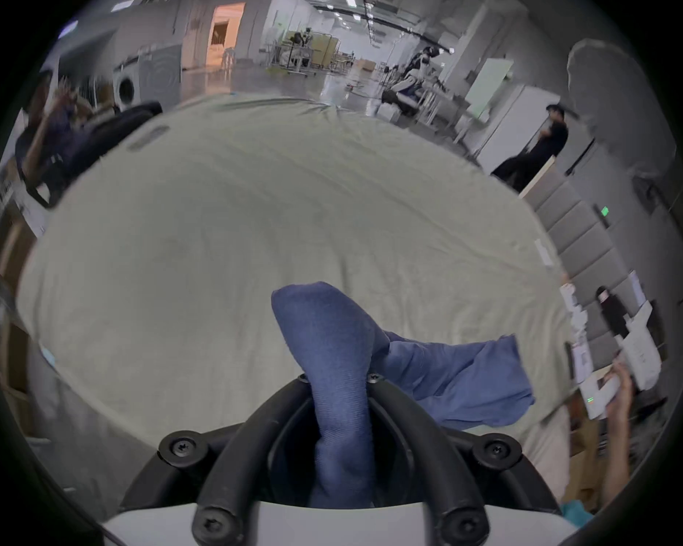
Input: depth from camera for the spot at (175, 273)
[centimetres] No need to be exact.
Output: about 23 centimetres
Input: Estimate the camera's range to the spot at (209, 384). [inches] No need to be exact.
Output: about 7 inches
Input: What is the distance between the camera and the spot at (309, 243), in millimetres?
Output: about 315 millimetres
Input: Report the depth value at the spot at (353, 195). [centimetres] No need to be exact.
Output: about 41 centimetres
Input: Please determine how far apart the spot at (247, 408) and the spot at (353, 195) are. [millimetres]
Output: about 399 millimetres
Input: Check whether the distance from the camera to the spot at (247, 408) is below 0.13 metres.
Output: no
